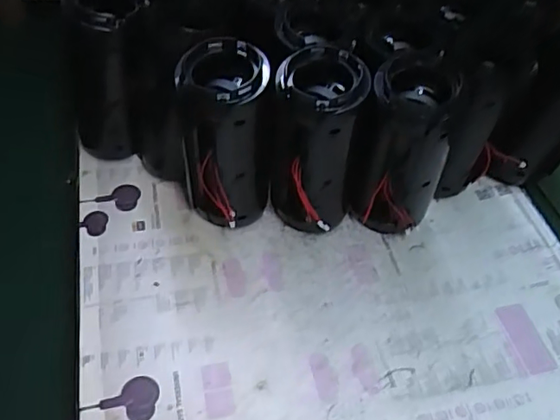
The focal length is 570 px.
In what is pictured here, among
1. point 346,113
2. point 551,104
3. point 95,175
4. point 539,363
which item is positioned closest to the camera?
point 346,113

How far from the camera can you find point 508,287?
44.7 centimetres

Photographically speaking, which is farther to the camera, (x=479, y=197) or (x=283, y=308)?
(x=479, y=197)

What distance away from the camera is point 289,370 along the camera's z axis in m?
0.387

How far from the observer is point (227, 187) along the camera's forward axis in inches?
16.52

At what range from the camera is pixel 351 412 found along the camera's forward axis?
0.371m

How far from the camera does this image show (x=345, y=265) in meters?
0.452

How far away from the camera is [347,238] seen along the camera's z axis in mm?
471

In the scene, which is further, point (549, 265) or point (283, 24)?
point (549, 265)

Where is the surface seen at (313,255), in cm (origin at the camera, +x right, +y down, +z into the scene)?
(2.7, 3.6, 45.9)

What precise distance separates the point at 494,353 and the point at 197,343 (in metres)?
0.212

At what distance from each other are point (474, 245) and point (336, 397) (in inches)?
7.17

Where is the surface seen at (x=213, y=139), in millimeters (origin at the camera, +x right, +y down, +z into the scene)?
(-46, -49, 399)

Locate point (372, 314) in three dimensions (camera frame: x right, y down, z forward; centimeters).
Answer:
(6.8, 7.7, 42.1)

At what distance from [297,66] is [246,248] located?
5.92 inches

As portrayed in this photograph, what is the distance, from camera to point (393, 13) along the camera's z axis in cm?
46.0

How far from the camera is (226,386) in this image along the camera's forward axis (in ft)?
1.235

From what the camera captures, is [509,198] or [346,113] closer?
[346,113]

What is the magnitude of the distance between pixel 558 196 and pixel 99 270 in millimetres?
622

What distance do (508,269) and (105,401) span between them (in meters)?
0.318

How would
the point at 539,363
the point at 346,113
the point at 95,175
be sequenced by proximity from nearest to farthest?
the point at 346,113
the point at 539,363
the point at 95,175

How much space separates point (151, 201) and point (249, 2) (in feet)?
0.588

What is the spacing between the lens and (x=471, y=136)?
0.441 meters
